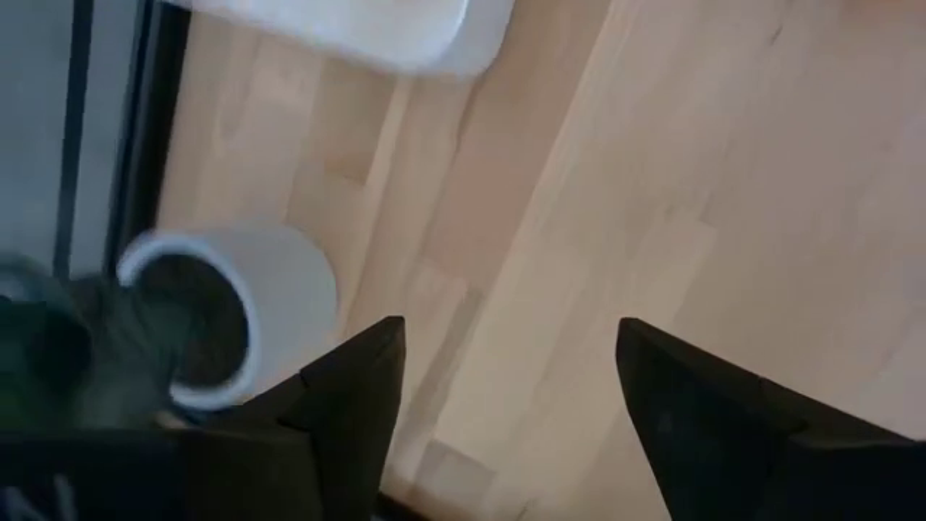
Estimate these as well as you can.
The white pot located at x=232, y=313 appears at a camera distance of 24.0 cm.
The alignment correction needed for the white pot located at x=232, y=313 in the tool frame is 13.1 cm left and 5.0 cm down.
